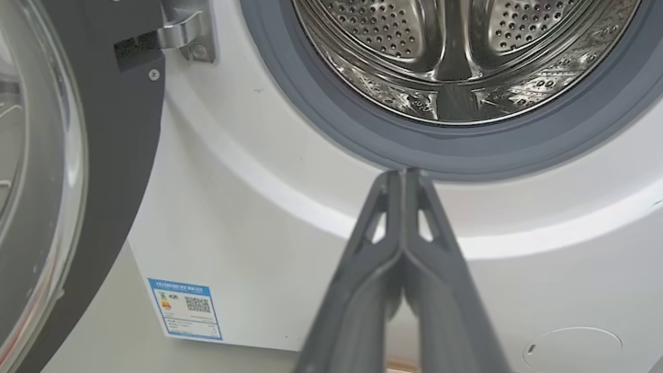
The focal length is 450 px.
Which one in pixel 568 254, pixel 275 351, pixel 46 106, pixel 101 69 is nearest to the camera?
pixel 46 106

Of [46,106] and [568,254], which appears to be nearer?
[46,106]

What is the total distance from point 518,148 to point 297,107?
0.193 meters

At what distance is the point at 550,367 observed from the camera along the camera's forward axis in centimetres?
53.8

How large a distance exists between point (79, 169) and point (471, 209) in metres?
0.318

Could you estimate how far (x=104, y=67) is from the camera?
290 mm

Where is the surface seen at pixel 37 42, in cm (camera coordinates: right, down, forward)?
(-11.1, -5.5, 18.8)

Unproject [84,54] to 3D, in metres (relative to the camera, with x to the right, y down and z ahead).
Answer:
(-0.138, -0.075, 0.276)

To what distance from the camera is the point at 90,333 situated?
2.164 ft

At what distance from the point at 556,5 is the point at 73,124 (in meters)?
0.665

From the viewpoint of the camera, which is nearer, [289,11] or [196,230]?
[289,11]

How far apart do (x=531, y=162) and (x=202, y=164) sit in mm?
286

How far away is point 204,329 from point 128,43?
0.390 metres

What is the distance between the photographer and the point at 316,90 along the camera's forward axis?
14.75 inches

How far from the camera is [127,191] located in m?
0.339

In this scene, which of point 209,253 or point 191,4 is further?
point 209,253

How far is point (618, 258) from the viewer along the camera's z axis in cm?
40.1

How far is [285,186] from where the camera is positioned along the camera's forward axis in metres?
0.439

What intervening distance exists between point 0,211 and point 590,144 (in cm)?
40.3

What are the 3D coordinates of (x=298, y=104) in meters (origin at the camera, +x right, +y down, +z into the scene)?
(-0.027, -0.068, 0.385)

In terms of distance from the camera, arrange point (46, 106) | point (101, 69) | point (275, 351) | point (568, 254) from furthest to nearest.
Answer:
1. point (275, 351)
2. point (568, 254)
3. point (101, 69)
4. point (46, 106)

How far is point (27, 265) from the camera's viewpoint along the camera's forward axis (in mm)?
244

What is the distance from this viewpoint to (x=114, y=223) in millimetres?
338
